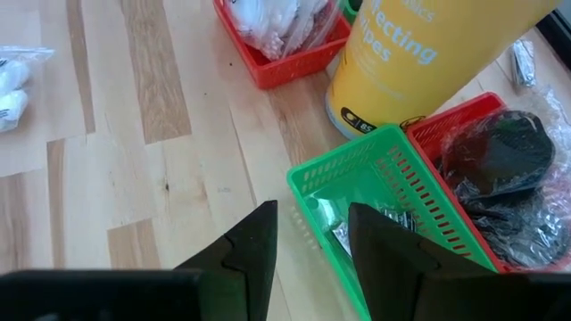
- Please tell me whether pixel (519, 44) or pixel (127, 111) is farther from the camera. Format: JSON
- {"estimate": "pixel (519, 44)"}
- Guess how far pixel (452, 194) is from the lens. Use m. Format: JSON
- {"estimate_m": 0.234}
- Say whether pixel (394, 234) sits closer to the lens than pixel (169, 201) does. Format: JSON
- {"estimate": true}
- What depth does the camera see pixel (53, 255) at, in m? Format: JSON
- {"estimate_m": 0.242}
